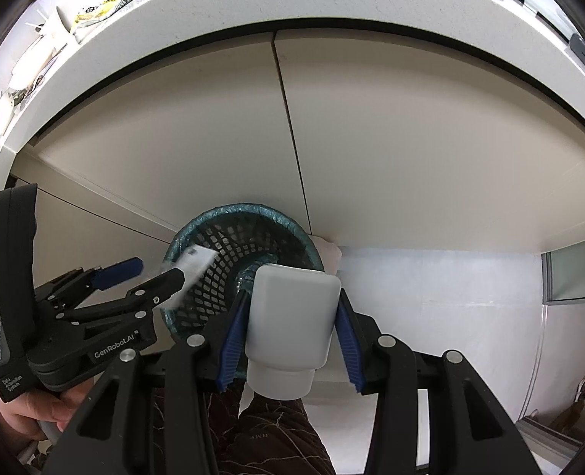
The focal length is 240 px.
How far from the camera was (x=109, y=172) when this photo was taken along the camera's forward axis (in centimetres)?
28.0

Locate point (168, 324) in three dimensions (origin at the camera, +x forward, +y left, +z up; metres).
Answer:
(0.332, 0.205, -0.143)

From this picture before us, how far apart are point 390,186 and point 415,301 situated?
0.630 metres

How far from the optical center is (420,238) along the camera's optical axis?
53.6cm

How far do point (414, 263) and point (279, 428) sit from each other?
27.98 inches

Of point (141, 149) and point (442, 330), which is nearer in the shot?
point (141, 149)

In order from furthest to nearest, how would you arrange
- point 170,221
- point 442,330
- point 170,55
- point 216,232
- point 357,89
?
point 442,330
point 170,221
point 216,232
point 357,89
point 170,55

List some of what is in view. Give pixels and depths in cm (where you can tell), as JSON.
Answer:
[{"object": "wrapper", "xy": [192, 265]}, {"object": "white countertop", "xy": [246, 7]}, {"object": "white bottle", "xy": [294, 322], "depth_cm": 9.9}]

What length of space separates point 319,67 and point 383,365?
0.172 meters

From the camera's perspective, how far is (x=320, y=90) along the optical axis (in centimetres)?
15.3

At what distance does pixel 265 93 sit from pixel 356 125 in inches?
3.33

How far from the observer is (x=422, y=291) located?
0.755 meters

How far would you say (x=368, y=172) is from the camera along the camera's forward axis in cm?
26.8

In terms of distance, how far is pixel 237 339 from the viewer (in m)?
0.089

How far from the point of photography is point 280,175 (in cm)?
30.1

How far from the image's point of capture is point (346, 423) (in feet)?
2.298

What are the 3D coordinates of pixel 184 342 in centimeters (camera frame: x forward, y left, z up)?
(6.9, 3.7, -3.6)

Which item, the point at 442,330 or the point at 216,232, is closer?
the point at 216,232
